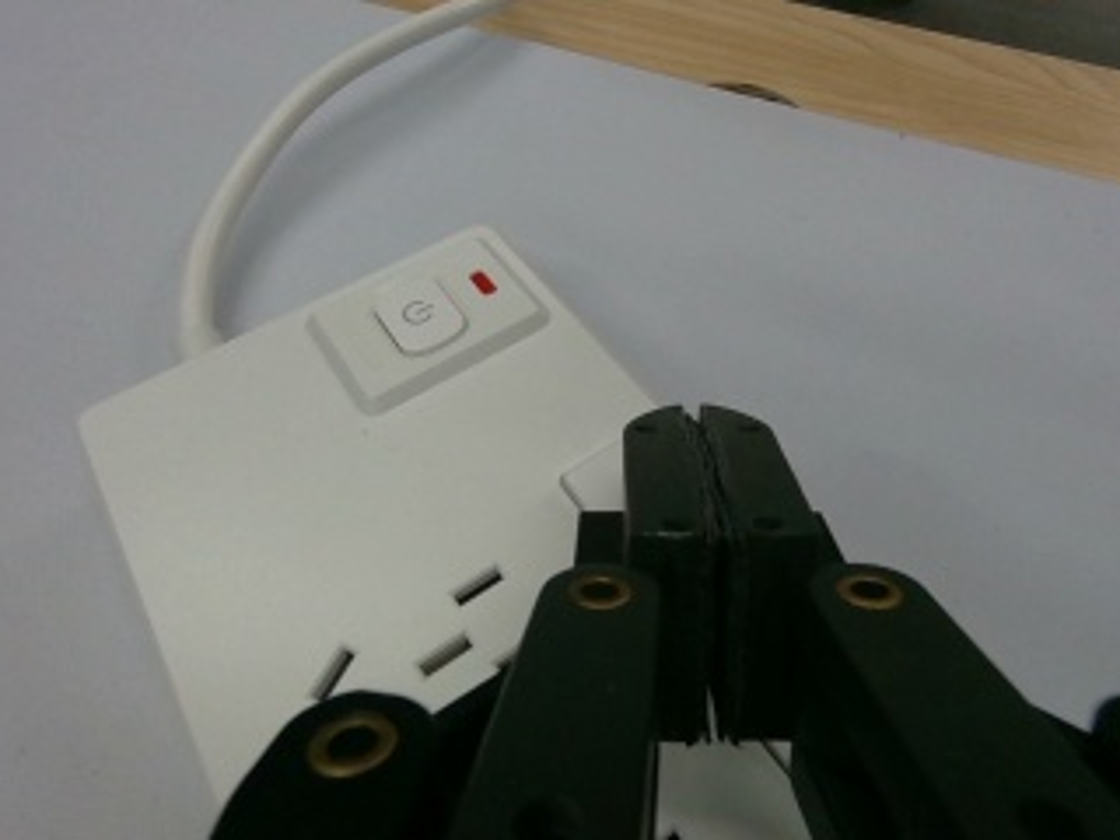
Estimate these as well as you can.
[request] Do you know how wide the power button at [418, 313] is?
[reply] About 1.2 centimetres, judging by the image.
